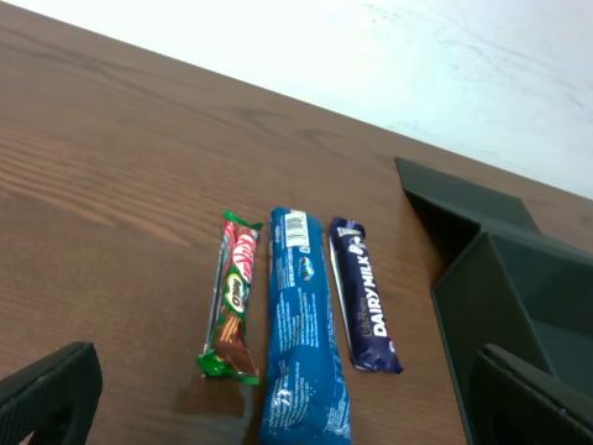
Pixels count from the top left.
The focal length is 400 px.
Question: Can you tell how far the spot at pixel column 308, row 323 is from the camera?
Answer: I'd estimate 0.247 m.

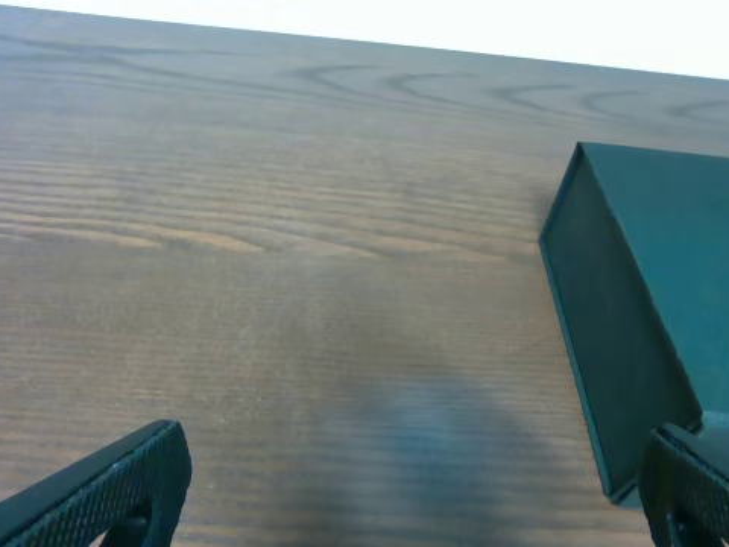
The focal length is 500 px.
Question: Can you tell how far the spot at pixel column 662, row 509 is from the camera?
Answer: I'd estimate 0.082 m.

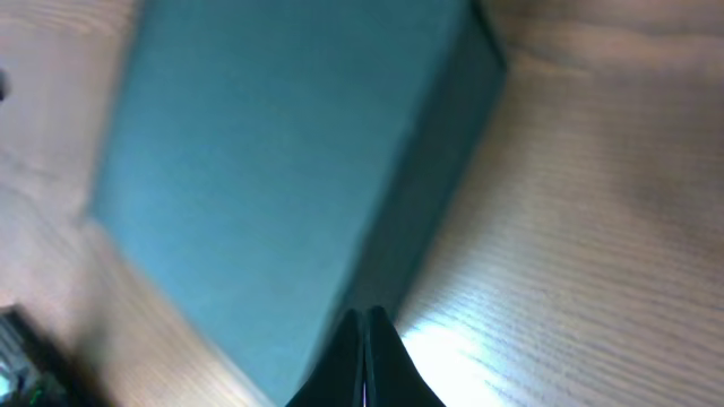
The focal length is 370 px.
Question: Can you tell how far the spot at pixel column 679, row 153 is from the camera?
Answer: I'd estimate 0.153 m.

